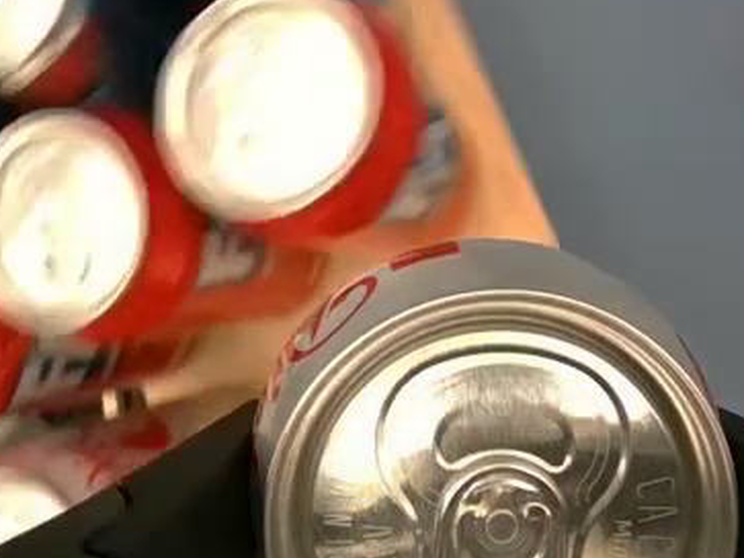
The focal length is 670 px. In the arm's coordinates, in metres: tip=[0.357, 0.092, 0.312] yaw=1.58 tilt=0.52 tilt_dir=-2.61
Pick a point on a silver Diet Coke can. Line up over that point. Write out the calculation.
Silver Diet Coke can: at (494, 483)
Where the gripper would land: (478, 431)
Error right in the picture ≈ 0.005 m
Error up in the picture ≈ -0.005 m
Picture right, in the arm's axes = (cos(yaw), sin(yaw)) = (cos(1.58), sin(1.58)) = (-0.009, 1.000)
Picture up, in the arm's axes = (-sin(yaw), cos(yaw)) = (-1.000, -0.009)
Move = error right × picture right + error up × picture up = 0.005 × (-0.009, 1.000) + (-0.005) × (-1.000, -0.009) = (0.005, 0.005) m
Goal = tip + move = (0.357, 0.092) + (0.005, 0.005) = (0.362, 0.097) m
Distance to move = √(0.005² + 0.005²) = 0.007 m
Already lined up (within 0.02 m)? 0.007 < 0.02, so yes
